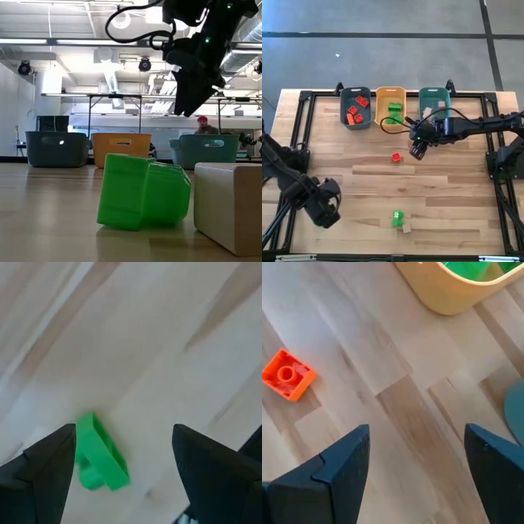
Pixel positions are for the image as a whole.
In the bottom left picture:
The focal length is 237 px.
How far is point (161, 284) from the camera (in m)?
0.192
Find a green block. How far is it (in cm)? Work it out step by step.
Location: (99, 458)
Edge pixels: (86, 413), (106, 485)
Apparent span = √((106 − 86)² + (485 − 413)²) = 75 px
True span ≈ 6.3 cm
Distance = focal length × true span ÷ apparent span = 237 × 6.3 ÷ 75 = 19.9 cm
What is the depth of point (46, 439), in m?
0.086
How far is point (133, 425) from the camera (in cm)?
22.2
